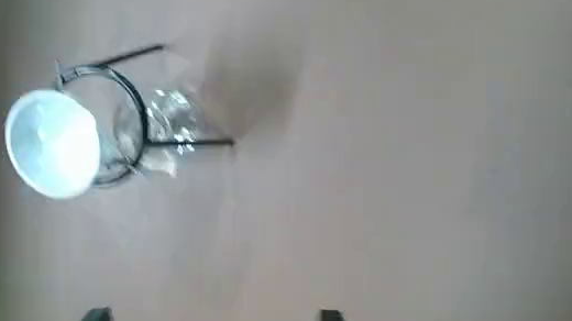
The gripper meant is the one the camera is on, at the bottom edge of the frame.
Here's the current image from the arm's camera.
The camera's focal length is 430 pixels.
Is the tripod near x=134, y=114 located on the left relative to the gripper in this image? (yes/no)

yes

What vertical offset, in the gripper frame, lies between the tripod near x=134, y=114 and the gripper's approach axis, in mm? Just the number. Use signs: + is down.

-79

